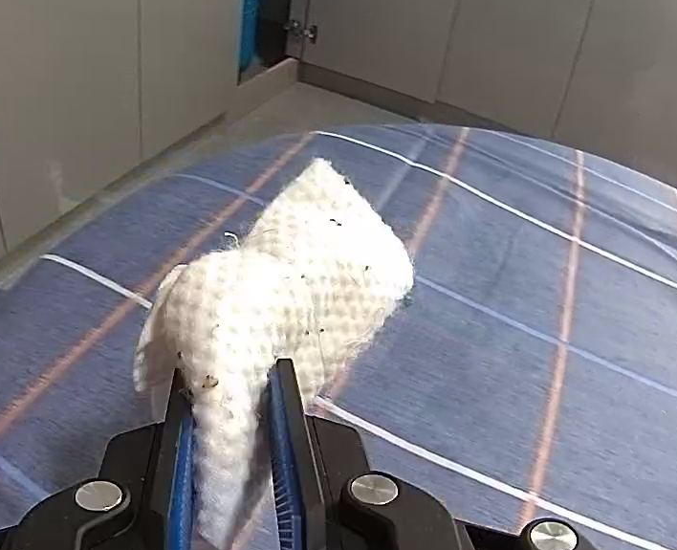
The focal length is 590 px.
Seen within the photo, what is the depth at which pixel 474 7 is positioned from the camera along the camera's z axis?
5.045 ft

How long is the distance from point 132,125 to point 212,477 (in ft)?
3.908

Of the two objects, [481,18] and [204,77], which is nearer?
[204,77]

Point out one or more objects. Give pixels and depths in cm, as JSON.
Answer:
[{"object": "blue plaid cloth", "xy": [664, 325], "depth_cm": 30.1}]

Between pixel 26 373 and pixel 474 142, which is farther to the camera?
pixel 474 142

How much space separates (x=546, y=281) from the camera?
31.0cm

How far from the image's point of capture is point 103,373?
206 millimetres

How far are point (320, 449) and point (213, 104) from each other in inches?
57.43

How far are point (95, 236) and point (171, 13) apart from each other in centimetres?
101.8

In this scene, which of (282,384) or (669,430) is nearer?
(282,384)

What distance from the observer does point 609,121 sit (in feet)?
5.124

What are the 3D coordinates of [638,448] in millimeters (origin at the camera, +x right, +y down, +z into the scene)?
(139, 78, 236)

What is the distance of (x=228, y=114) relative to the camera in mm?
1543

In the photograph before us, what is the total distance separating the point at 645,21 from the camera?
1.354 meters

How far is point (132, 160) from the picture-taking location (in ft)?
3.991

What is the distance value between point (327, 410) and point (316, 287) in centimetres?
10.0

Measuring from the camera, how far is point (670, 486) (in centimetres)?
22.2

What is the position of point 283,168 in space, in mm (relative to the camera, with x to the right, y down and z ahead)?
(-31, -61, 334)
